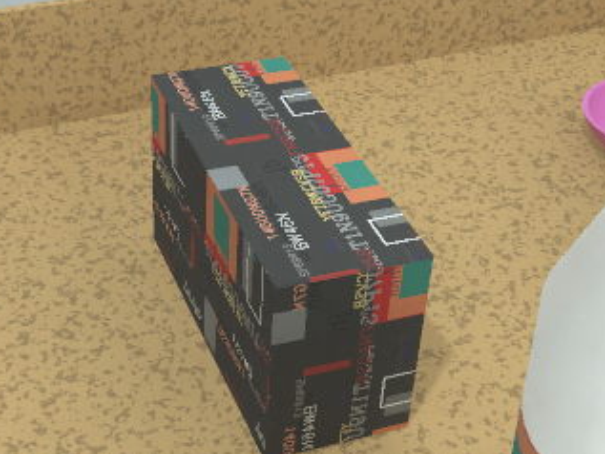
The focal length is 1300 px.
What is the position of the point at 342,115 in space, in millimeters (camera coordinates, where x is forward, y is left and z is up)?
(748, -23, 63)

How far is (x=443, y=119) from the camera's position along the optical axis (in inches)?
29.42

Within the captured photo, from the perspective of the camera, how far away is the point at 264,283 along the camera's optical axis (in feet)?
1.591

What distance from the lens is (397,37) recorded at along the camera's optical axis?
786 mm

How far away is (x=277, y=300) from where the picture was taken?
477mm

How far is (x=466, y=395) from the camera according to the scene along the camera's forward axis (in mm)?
564

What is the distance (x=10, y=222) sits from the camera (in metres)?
0.658

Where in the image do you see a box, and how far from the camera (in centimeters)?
(287, 256), 48.9 centimeters

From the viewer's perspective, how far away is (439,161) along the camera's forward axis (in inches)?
28.04

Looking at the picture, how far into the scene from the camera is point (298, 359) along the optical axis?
1.637 ft
